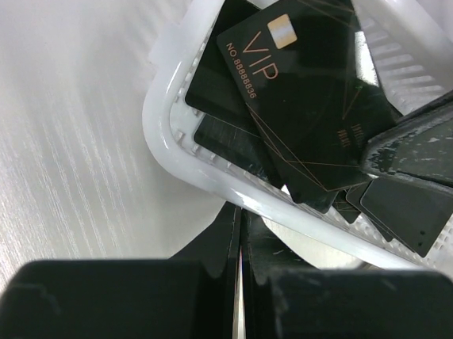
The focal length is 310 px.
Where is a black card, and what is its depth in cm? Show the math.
Position in the image: (317, 104)
Endpoints: (275, 3), (360, 182)
Span in pixels = √((360 - 275)² + (182 - 3)²) = 198 px
Physical span ≈ 8.9 cm
Depth = focal length × physical span / span in pixels = 310 × 8.9 / 198 = 13.9 cm
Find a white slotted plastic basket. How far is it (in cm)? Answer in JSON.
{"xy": [414, 81], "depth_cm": 18.2}
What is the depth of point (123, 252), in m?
0.141
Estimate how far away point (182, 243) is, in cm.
15.2
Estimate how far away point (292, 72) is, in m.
0.137
